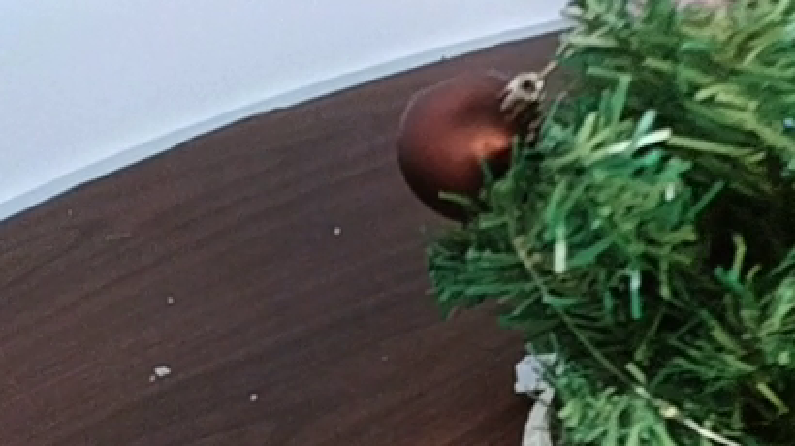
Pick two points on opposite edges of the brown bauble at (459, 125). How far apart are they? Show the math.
Actual span ≈ 4.4 cm
Edge pixels: (438, 213), (473, 73)
Apparent span = sqrt((473 - 438)^2 + (213 - 73)^2) = 144 px
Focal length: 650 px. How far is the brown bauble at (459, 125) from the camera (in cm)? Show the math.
Depth = focal length * actual span / apparent span = 650 * 4.4 / 144 = 19.9 cm
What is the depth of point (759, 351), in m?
0.121
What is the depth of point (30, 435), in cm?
28.8
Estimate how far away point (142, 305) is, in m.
0.348
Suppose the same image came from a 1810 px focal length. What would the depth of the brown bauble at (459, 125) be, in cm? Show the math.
Depth = focal length * actual span / apparent span = 1810 * 4.4 / 144 = 55.3 cm
